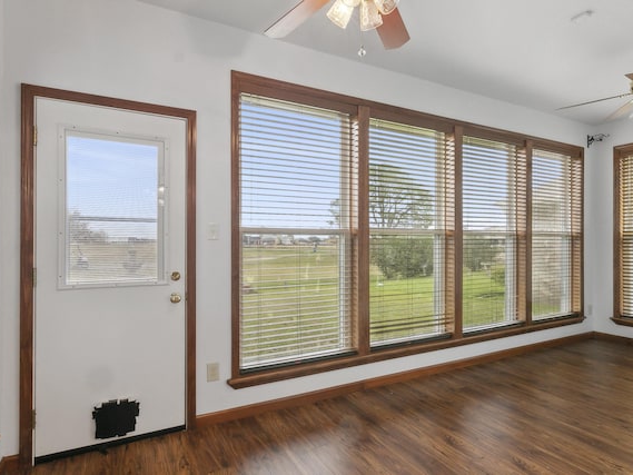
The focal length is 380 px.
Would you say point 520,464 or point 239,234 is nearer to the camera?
point 520,464

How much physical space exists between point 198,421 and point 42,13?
8.60 feet

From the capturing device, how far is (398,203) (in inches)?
136

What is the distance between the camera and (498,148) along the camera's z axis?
416cm

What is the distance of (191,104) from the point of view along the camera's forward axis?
2517 millimetres

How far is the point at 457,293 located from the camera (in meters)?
3.76

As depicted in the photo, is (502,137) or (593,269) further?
(593,269)

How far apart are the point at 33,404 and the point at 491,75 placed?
418 cm

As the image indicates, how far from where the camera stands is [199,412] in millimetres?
2518

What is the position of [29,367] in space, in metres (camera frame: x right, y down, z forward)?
(-1.58, 0.72, 2.07)

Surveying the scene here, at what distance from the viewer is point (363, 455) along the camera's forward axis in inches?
87.0

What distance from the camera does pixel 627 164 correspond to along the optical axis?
15.6 ft

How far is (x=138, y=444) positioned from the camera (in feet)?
7.54

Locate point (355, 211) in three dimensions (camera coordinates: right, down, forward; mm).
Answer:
(327, -215, 3183)

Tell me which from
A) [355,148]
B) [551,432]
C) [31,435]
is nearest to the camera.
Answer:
[31,435]

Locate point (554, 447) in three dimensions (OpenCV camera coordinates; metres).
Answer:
(1.45, 1.28, 2.31)

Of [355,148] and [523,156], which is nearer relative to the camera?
[355,148]

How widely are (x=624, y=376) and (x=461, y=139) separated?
2.70 meters

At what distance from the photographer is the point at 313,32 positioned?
2.70m

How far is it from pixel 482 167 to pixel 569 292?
88.6 inches

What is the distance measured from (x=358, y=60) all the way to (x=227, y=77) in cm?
117

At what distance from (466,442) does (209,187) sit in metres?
2.33

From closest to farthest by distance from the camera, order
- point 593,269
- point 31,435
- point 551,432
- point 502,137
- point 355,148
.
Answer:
point 31,435
point 551,432
point 355,148
point 502,137
point 593,269
